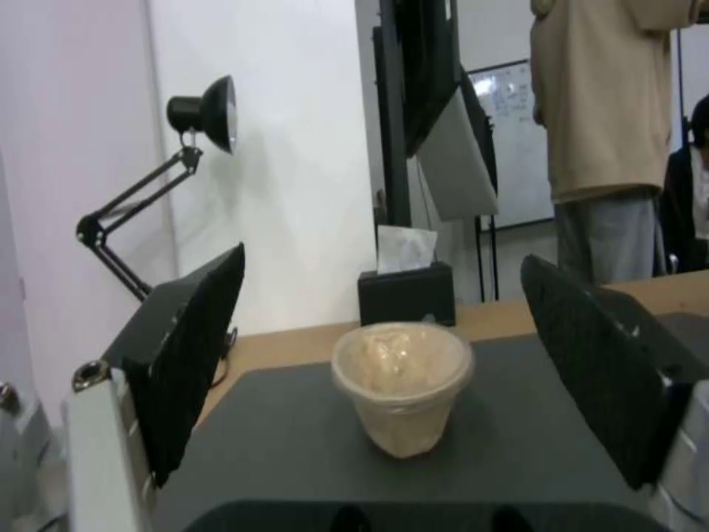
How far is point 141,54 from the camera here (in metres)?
0.898

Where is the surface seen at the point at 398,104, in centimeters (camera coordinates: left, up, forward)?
(-12.8, 34.5, 100.5)

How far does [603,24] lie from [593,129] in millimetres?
242

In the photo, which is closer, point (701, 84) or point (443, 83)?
point (443, 83)

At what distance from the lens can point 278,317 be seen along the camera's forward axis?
943mm

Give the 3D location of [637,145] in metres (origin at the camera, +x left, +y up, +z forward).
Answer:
(-0.912, 0.293, 1.131)

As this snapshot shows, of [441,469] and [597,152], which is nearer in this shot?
[441,469]

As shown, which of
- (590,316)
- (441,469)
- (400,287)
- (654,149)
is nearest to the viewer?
(590,316)

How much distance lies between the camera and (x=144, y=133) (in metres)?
0.910

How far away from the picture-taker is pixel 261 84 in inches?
35.84

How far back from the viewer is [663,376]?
0.075 meters

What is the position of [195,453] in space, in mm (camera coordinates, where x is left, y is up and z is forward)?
(189, -167, 427)

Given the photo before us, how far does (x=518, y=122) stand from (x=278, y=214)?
7.926 feet

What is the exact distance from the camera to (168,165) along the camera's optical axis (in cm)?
76.3

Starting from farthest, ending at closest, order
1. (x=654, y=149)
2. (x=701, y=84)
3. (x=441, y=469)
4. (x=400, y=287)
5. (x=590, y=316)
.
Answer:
1. (x=701, y=84)
2. (x=654, y=149)
3. (x=400, y=287)
4. (x=441, y=469)
5. (x=590, y=316)

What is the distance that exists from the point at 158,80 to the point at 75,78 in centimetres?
20.7

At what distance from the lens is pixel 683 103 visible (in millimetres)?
2636

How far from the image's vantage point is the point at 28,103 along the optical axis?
3.012 feet

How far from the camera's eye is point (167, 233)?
3.044ft

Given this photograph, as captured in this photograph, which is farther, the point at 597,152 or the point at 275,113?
the point at 597,152

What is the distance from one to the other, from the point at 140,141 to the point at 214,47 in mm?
261

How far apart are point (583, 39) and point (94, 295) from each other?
62.23 inches

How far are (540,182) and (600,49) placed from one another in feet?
5.638
